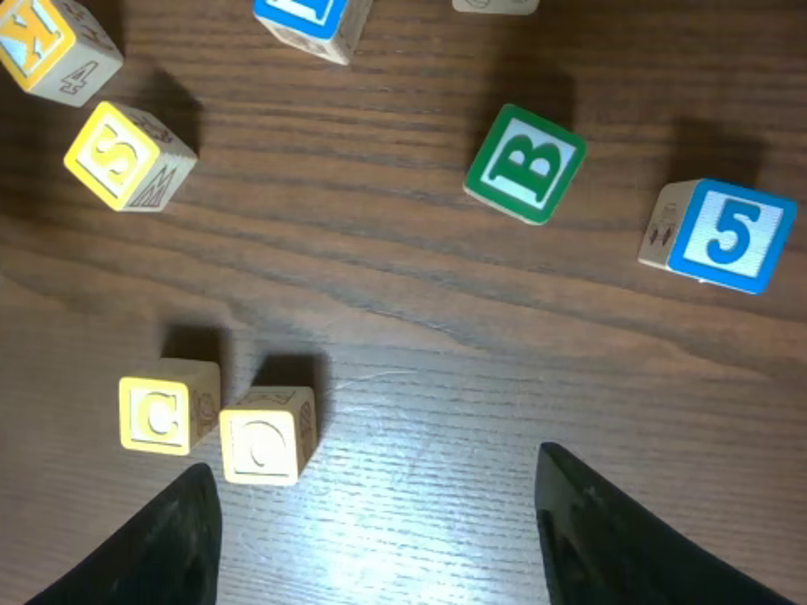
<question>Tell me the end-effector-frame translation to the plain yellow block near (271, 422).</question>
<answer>34 millimeters to the left; 55 millimeters down; 94 millimeters forward</answer>
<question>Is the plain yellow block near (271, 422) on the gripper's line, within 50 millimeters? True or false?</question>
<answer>false</answer>
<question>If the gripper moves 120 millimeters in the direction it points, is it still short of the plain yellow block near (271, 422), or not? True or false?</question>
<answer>false</answer>
